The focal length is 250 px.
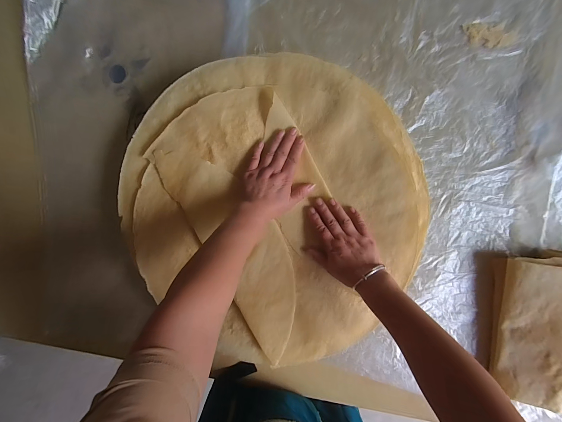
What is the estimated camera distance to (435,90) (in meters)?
0.47

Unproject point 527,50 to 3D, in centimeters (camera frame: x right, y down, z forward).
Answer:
(45.7, -29.8, 46.5)

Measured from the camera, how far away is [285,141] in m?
0.46

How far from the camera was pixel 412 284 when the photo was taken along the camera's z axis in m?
0.50

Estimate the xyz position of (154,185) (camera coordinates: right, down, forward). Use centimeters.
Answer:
(-24.0, -4.9, 47.4)

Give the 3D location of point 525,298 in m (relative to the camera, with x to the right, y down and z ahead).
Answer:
(0.446, 0.159, 0.457)

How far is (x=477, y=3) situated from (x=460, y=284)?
20.82 inches

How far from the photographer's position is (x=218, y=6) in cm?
49.0

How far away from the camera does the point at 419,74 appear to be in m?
0.47

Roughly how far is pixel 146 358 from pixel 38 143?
570mm

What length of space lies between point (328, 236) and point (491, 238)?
0.33 m

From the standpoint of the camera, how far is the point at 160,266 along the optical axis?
18.71 inches

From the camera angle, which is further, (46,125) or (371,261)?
(46,125)

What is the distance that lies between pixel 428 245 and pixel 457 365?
254mm

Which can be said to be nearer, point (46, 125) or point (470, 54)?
point (470, 54)

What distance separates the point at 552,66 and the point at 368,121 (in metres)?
0.36

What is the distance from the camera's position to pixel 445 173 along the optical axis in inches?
19.30

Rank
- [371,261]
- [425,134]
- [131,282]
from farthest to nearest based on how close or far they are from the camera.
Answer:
1. [131,282]
2. [425,134]
3. [371,261]

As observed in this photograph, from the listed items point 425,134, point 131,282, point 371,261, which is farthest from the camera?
point 131,282

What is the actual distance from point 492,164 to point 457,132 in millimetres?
92

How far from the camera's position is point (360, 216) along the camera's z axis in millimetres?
467

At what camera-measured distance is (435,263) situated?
0.50m
